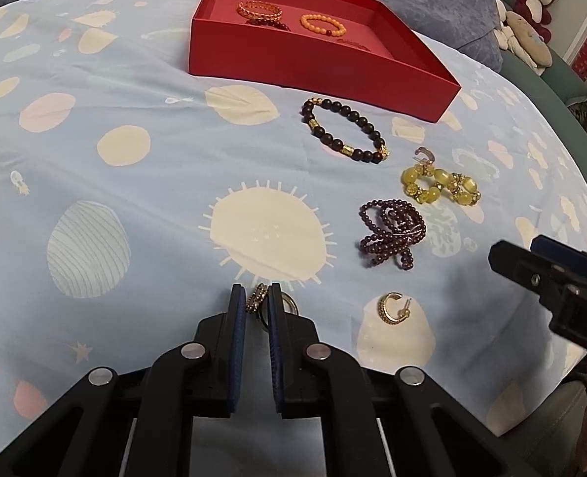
Of the pair the patterned tablecloth located at [58, 149] and the red box located at [319, 65], the one farther out is the red box.
Comparing how far the point at [495, 118] and the point at [39, 103] are from the camera, the nearer is the point at [39, 103].
The point at [66, 288] sits eleven centimetres from the camera.
The vector from the patterned tablecloth located at [58, 149] to the red box located at [319, 65] has a length of nineteen centimetres.
The estimated distance from the point at [279, 350] to the point at [495, 118] is forty-four centimetres.
Measured in 3D, the distance from the point at [39, 103] to the point at [103, 37] is ten centimetres.
In the real scene, the point at [423, 13] and the point at [66, 288] are separated by one hundred twenty-one centimetres, point to point.
Of the pair the point at [279, 350] and the point at [261, 78], the one farther out is the point at [261, 78].
